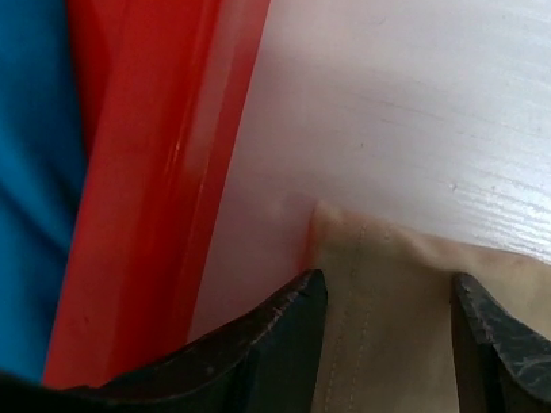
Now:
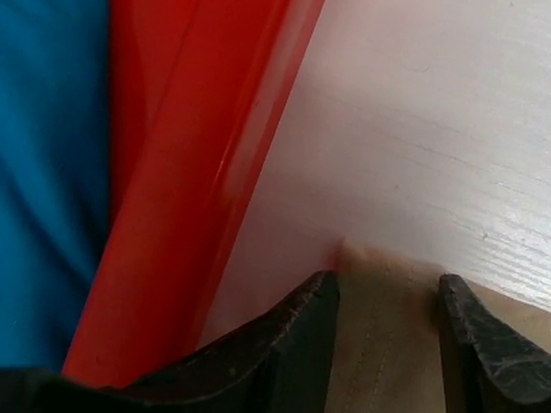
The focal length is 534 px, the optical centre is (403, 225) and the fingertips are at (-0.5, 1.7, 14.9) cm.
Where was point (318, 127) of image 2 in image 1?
[282, 91]
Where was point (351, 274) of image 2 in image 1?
[327, 235]
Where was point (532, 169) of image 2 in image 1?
[497, 116]
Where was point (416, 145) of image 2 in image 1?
[379, 101]
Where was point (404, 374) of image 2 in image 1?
[388, 329]
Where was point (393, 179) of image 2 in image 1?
[359, 137]
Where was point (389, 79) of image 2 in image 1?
[346, 35]
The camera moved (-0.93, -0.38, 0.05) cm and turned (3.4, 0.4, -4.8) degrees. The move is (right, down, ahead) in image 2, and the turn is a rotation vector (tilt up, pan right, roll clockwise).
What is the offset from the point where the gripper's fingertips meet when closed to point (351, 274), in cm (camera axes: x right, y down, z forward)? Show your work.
In image 1: (327, 235)
Lens distortion: small
Without the rotation = (327, 235) rotated by (-3.4, -0.4, 4.8) degrees = (321, 260)
Parallax in x = 321 − 351 = -30 px
Pixels from centre = 321 − 403 = -82 px
Depth = (focal length × move right − pixels from centre × move ahead) / parallax = (534 × (-0.93) − (-82) × 0.05) / (-30) = (-496.62 − (-4.1)) / (-30) = -492.52 / (-30) = 16.4 cm
Right of the camera = (x − centre x) × depth / focal length = (351 − 403) × 16.4 / 534 = -1.6 cm
Down from the camera = (y − centre y) × depth / focal length = (274 − 225) × 16.4 / 534 = 1.5 cm
From the fingertips = (right, down, depth) − fingertips = (-1.6, 1.5, 16.4) − (-0.5, 1.7, 14.9) = (-1.1, -0.2, 1.5) cm
Between the fingers? maybe
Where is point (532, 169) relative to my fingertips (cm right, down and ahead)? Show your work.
In image 1: (497, 116)
Lens distortion: small
Without the rotation = (497, 116) rotated by (-3.4, -0.4, 4.8) degrees = (500, 157)
Parallax in x = 500 − 532 = -32 px
Pixels from centre = 500 − 403 = 97 px
Depth = (focal length × move right − pixels from centre × move ahead) / parallax = (534 × (-0.93) − 97 × 0.05) / (-32) = (-496.62 − 4.85) / (-32) = -501.47 / (-32) = 15.7 cm
Right of the camera = (x − centre x) × depth / focal length = (532 − 403) × 15.7 / 534 = 3.8 cm
Down from the camera = (y − centre y) × depth / focal length = (169 − 225) × 15.7 / 534 = -1.6 cm
From the fingertips = (right, down, depth) − fingertips = (3.8, -1.6, 15.7) − (-0.5, 1.7, 14.9) = (4.3, -3.3, 0.8) cm
Between the fingers? no
